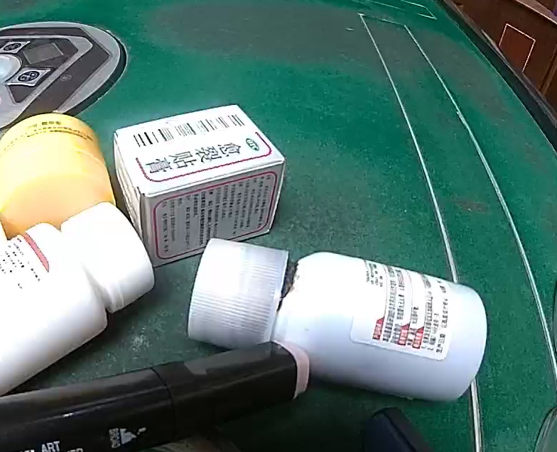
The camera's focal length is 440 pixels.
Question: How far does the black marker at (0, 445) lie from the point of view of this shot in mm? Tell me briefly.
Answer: The depth of the black marker at (0, 445) is 59 mm.

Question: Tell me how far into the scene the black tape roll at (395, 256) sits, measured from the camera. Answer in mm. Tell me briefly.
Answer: There isn't a black tape roll in this view.

